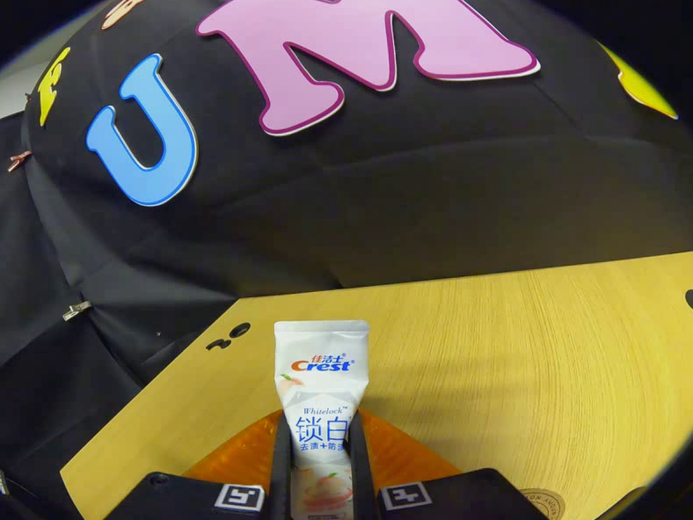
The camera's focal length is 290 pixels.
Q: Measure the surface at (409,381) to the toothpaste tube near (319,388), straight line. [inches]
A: 9.7 inches
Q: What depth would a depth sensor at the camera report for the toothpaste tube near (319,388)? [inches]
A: 4.2 inches
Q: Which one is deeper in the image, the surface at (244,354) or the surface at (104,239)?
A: the surface at (104,239)
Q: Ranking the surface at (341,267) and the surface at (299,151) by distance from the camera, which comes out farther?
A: the surface at (341,267)
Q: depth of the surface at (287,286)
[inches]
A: 25.1 inches
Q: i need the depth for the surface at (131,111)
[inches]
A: 13.5 inches
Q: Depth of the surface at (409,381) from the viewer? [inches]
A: 12.2 inches
